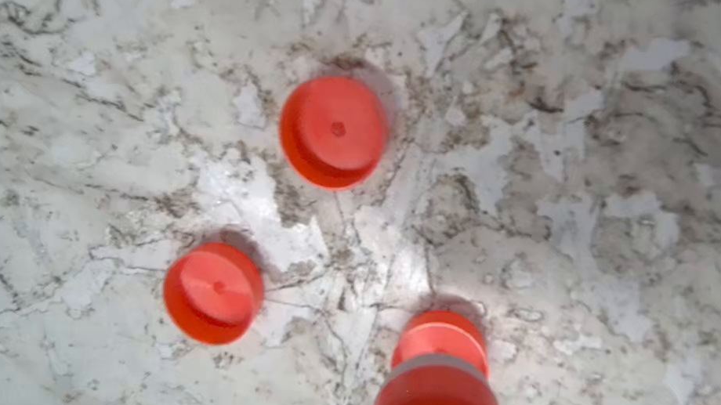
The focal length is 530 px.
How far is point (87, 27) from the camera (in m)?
0.137
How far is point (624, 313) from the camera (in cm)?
14.1
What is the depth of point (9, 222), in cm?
15.5
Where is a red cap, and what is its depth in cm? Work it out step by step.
Pixel: (333, 126)
Endpoints: (333, 77), (333, 189)
Size in pixels = 189 - 77 = 112 px
True size ≈ 2.7 cm
Depth = focal length · true size / size in pixels = 530 · 2.7 / 112 = 12.8 cm
